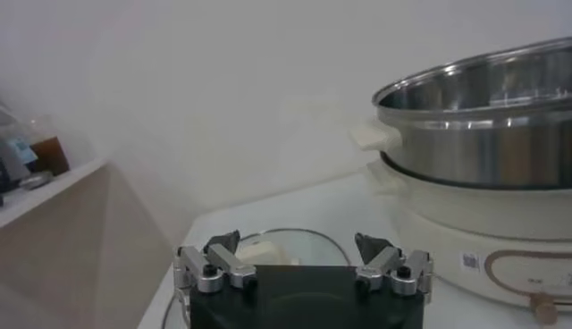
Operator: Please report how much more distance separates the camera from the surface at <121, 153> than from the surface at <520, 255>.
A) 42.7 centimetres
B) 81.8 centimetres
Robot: A
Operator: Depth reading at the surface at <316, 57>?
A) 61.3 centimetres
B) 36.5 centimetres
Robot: A
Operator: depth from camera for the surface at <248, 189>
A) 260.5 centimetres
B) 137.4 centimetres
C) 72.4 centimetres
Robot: C
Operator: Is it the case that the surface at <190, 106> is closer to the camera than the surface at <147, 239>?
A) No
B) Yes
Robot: B
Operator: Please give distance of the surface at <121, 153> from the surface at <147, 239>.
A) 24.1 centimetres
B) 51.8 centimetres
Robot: A
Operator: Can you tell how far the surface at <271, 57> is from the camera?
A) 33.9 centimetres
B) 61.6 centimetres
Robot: B
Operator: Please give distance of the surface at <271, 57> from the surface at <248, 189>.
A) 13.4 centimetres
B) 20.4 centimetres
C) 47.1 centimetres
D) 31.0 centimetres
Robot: D
